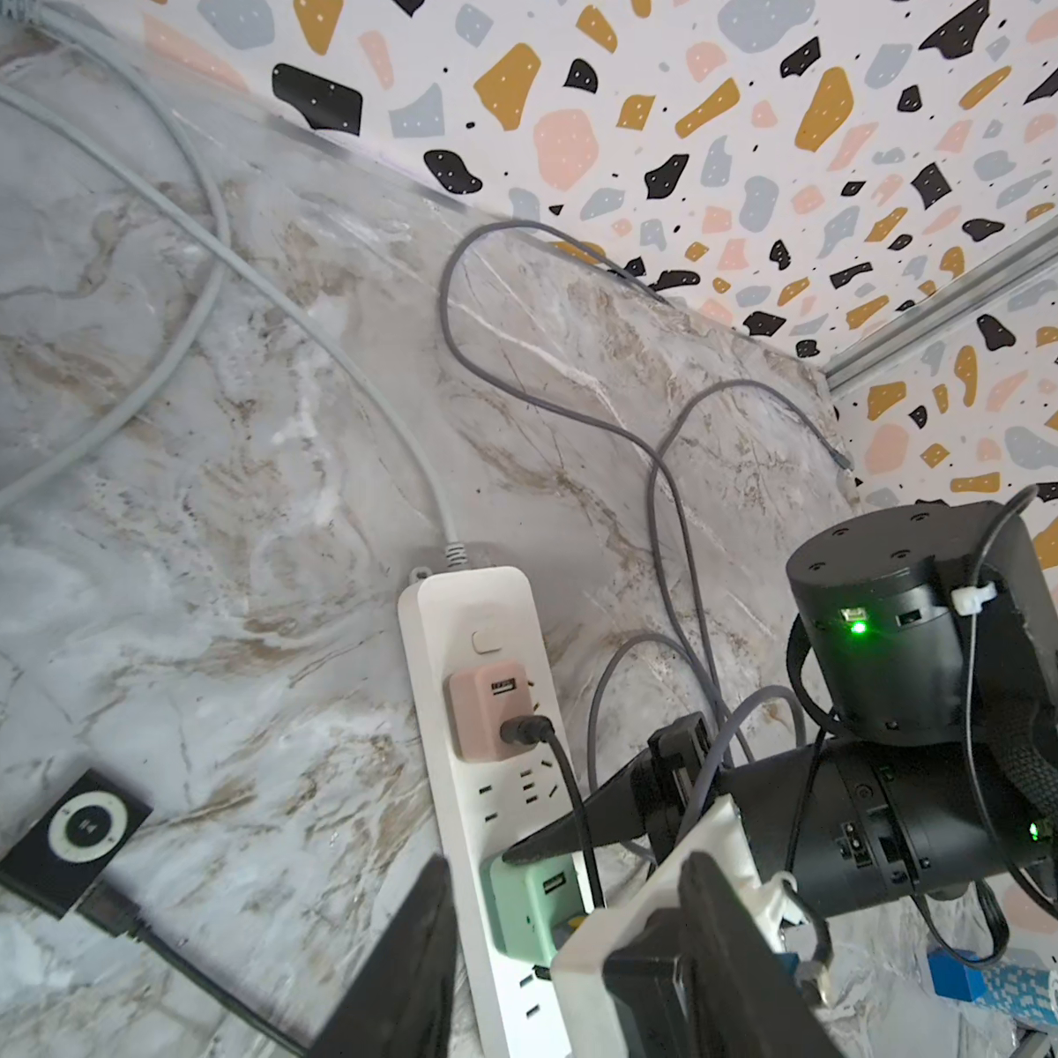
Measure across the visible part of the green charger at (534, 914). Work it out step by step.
Physical span ≈ 4.1 cm
Edges: (534, 864), (535, 965)
Apparent span = √((535 - 534)² + (965 - 864)²) = 101 px
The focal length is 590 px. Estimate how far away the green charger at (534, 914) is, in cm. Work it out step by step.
Depth = focal length · physical span / apparent span = 590 · 4.1 / 101 = 24.0 cm
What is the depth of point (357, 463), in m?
0.343
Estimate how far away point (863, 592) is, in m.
0.176
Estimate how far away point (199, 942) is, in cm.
23.9
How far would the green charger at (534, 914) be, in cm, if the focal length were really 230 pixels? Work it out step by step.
Depth = focal length · physical span / apparent span = 230 · 4.1 / 101 = 9.3 cm
